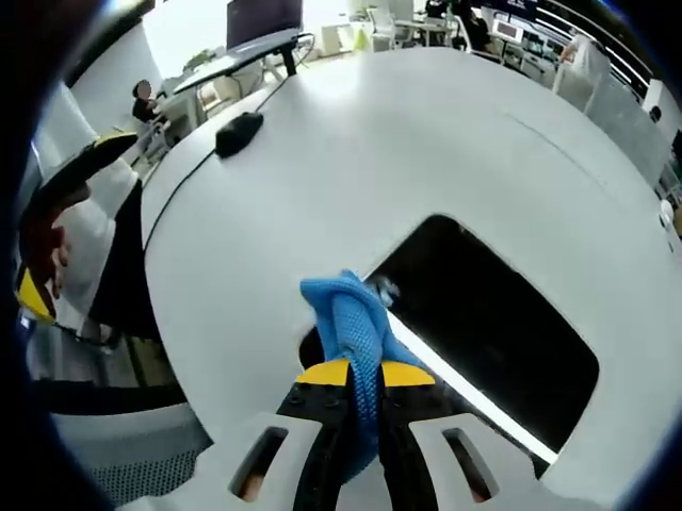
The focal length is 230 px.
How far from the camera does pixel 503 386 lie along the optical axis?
110mm

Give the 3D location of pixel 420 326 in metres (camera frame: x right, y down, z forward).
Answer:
(0.043, 0.042, 0.138)

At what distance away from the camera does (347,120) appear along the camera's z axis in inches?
10.22

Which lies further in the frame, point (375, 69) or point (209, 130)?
point (375, 69)

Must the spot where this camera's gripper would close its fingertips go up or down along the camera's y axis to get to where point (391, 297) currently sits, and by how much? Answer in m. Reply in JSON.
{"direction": "up", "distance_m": 0.031}

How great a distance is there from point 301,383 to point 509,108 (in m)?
0.52

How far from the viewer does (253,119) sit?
0.26 meters

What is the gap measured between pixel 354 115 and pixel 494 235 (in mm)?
239

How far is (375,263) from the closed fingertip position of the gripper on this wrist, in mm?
64

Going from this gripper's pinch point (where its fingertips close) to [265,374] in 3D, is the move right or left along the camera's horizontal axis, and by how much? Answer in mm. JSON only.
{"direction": "left", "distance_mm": 74}

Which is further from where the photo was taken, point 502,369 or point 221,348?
point 221,348

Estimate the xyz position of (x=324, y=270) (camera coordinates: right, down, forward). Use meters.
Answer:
(-0.022, 0.007, 0.166)

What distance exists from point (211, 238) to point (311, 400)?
0.19 meters

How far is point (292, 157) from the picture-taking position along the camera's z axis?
0.765 feet

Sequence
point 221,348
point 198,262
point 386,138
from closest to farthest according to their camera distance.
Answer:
point 221,348
point 198,262
point 386,138

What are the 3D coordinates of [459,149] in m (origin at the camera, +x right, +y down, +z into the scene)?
(0.122, -0.130, 0.218)

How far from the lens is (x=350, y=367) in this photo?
95 millimetres

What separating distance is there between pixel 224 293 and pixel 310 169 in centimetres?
14.8

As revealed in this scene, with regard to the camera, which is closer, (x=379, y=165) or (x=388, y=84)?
(x=379, y=165)

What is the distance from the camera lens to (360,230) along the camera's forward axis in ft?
0.59

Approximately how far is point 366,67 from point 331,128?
12.75 inches

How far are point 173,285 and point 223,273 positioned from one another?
72mm

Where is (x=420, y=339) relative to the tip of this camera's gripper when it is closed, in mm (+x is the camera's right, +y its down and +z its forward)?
(31, -6, 6)

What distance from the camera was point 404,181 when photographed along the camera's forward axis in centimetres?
19.9

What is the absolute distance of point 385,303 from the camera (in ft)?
0.48

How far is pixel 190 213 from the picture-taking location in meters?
0.22

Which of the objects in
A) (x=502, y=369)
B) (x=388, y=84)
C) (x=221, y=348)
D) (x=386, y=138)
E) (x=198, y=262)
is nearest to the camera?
(x=502, y=369)
